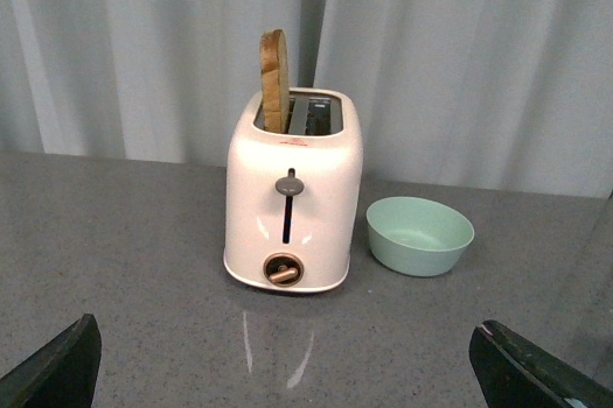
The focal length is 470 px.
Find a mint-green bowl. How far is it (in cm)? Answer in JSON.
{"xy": [418, 236], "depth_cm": 57.9}
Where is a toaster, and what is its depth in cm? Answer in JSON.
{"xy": [293, 182], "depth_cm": 38.8}
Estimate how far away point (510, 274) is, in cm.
52.4
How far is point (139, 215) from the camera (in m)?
0.624
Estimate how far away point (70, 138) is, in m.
0.779
